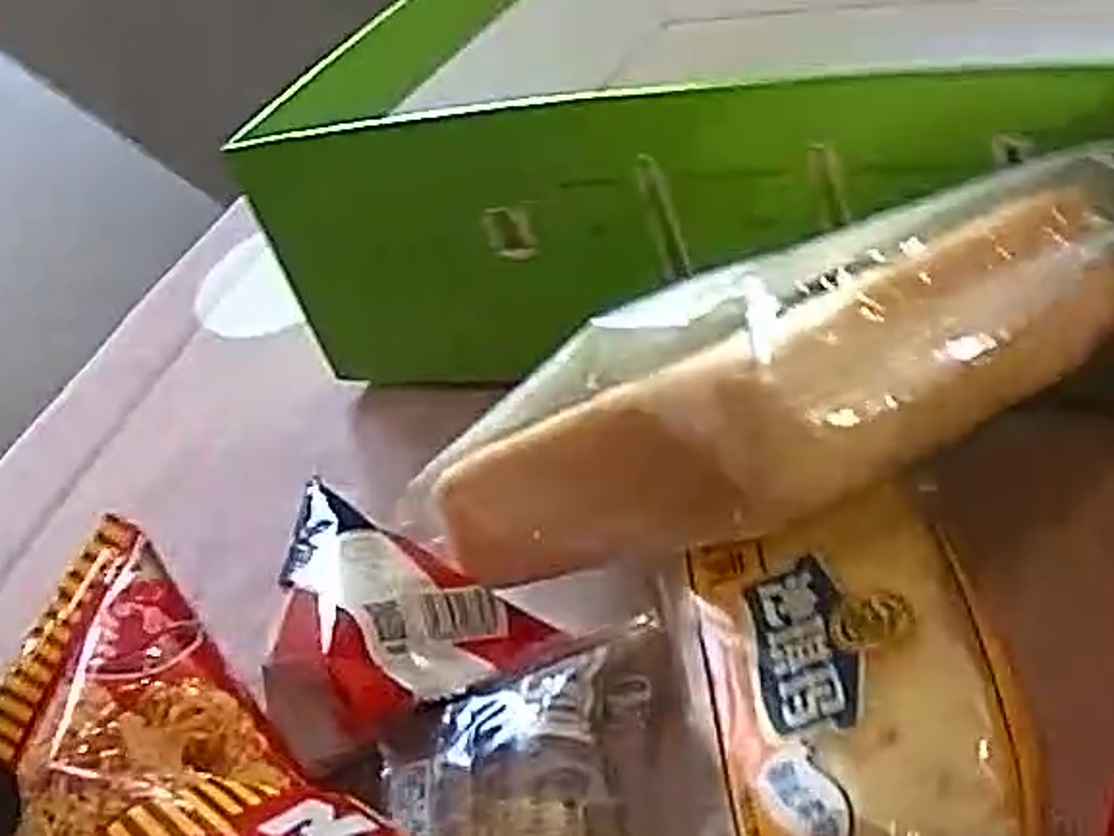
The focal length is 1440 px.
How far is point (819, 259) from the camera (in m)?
0.198
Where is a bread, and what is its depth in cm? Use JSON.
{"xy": [879, 365], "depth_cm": 18.0}
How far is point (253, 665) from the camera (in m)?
0.278
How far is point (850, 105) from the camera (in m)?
0.235
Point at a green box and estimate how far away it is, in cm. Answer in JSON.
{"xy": [728, 43], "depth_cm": 42.9}
